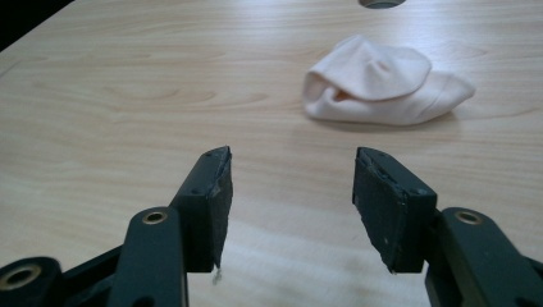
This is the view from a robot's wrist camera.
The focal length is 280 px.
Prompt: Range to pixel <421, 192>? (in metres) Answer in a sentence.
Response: The estimated depth of pixel <421, 192> from the camera is 0.073 m.

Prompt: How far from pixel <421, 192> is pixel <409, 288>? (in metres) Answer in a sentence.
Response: The direct distance between pixel <409, 288> and pixel <421, 192> works out to 0.080 m.

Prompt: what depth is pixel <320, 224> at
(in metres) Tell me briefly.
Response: The camera depth at pixel <320, 224> is 0.156 m.

